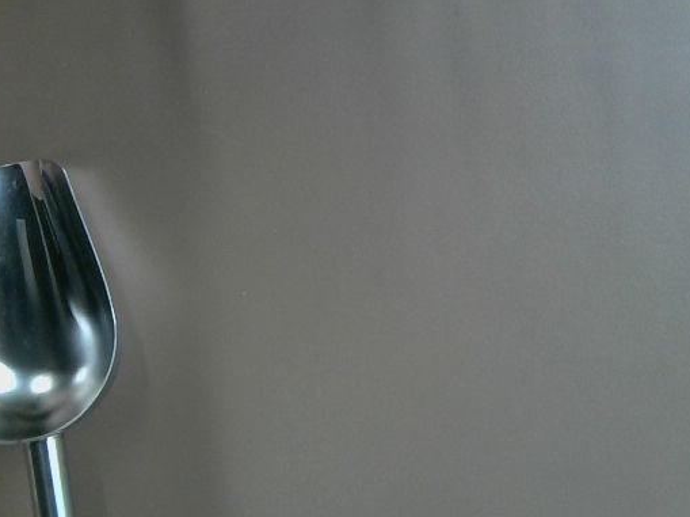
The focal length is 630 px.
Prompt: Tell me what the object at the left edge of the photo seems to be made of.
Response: Shiny metal, probably stainless steel

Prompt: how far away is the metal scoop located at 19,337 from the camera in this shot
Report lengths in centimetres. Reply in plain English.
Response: Somewhere near 32.4 cm.

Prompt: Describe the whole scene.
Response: A shiny scoop lies at the left edge, partly cut off by the frame, with its handle pointing toward the bottom. The rest of the view is a plain, smooth grey surface with soft shadows and a lighter area toward the upper right.

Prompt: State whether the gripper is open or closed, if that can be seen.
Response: Can't tell; no gripper is clearly visible

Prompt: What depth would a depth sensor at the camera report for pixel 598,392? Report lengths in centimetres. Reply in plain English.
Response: 36.7 cm from the camera.

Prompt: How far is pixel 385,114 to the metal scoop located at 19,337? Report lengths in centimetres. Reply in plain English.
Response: About 23.1 cm apart.

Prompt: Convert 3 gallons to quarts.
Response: Three gallons is 12 quarts.

